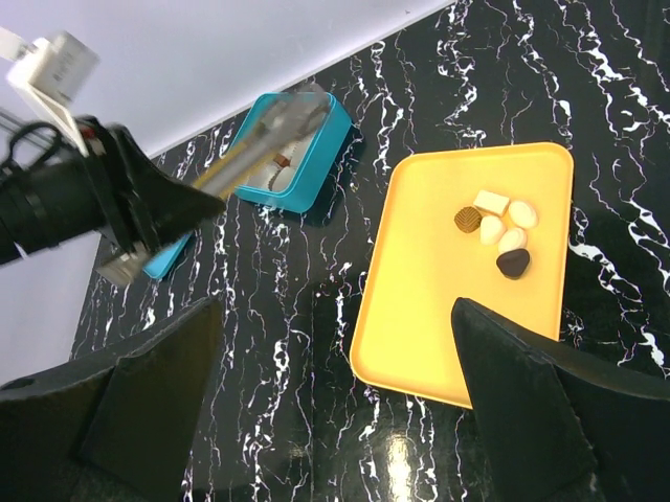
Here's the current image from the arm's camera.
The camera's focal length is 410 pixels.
The yellow tray at (429, 264), relative to the gripper: left side or right side? Pretty sure it's right.
The dark brown chocolate at (513, 261), relative to the gripper: left side or right side? Pretty sure it's right.
Looking down the gripper's axis, how far ahead of the tips is the yellow tray at (429, 264)? 230 mm ahead.
How far ahead of the fingertips is the dark brown chocolate at (513, 261), measured along the gripper's pointing direction? That'd be 189 mm.
